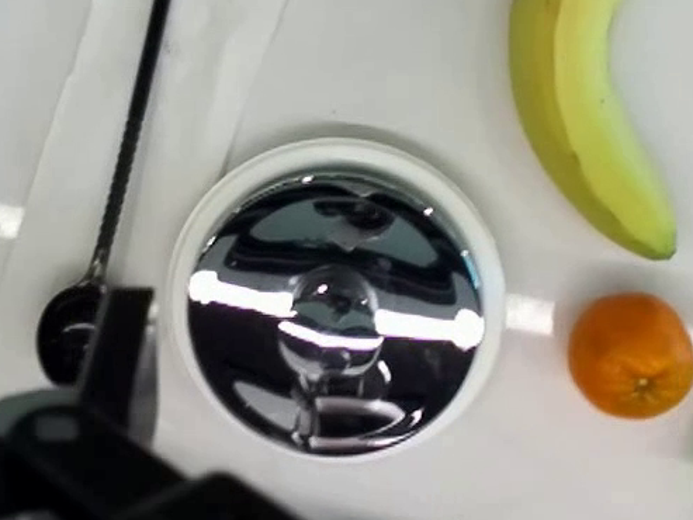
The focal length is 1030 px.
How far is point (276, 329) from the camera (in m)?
0.45
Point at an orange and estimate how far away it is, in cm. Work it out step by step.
Location: (631, 364)
Edge pixels: (631, 294), (631, 418)
Size in the image = 418 − 294 = 124 px
Physical size ≈ 5.1 cm
Depth = focal length × physical size / size in the image = 1030 × 5.1 / 124 = 42.4 cm
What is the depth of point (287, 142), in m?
0.45
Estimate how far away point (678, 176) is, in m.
0.44
